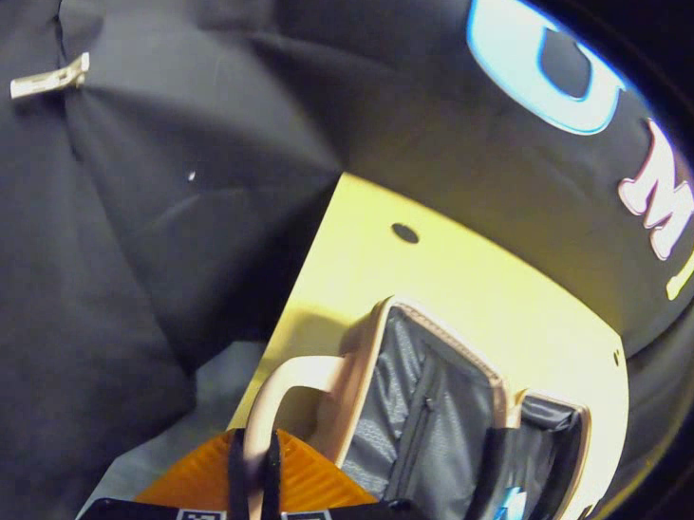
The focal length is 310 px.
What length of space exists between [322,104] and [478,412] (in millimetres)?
534

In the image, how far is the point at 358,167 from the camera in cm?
57.8

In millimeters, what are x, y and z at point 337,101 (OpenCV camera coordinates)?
(4, -299, 448)

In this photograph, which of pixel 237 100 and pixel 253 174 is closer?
pixel 237 100

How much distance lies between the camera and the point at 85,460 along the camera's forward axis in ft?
1.086

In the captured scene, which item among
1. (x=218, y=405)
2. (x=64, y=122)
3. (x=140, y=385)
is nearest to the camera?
(x=64, y=122)

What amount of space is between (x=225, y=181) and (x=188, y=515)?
0.497 m

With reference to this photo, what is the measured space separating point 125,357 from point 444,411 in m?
0.460

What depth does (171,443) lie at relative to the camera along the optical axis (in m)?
0.623

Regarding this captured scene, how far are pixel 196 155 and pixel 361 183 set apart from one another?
1.075 ft

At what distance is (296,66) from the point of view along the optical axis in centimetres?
38.9

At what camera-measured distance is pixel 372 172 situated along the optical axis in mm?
580

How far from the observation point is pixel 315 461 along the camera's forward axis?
95mm

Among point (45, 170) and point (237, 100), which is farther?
point (237, 100)

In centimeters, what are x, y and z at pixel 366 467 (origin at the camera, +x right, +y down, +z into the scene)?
(2.7, 17.2, 18.3)

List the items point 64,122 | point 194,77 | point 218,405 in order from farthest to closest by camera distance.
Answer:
1. point 218,405
2. point 194,77
3. point 64,122

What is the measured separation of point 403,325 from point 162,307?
419 mm

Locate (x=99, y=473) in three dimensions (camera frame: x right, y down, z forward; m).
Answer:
(-0.582, 0.609, 0.391)

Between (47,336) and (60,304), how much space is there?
0.175 ft

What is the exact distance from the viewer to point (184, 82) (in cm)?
28.6

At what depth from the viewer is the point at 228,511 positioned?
53 mm

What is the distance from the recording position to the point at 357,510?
0.057 metres

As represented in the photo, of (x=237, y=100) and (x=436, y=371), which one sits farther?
(x=237, y=100)
